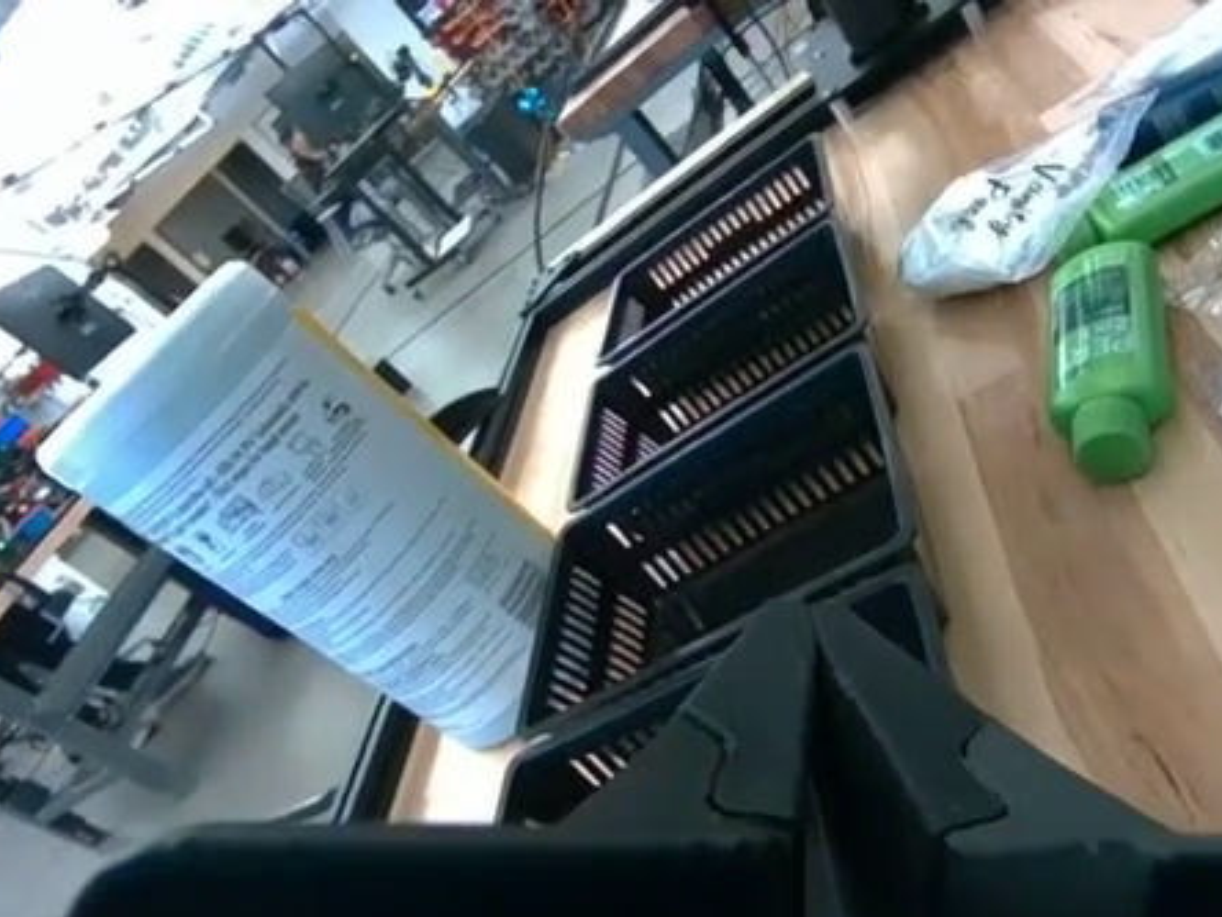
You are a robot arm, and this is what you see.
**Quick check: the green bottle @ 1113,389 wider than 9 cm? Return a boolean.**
False

